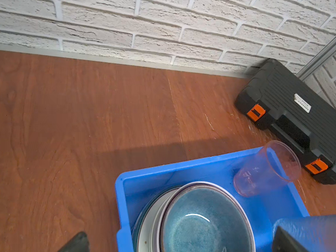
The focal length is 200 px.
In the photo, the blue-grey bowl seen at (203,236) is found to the right of the gripper.
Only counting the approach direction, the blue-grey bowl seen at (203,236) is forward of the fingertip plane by 15.6 cm.
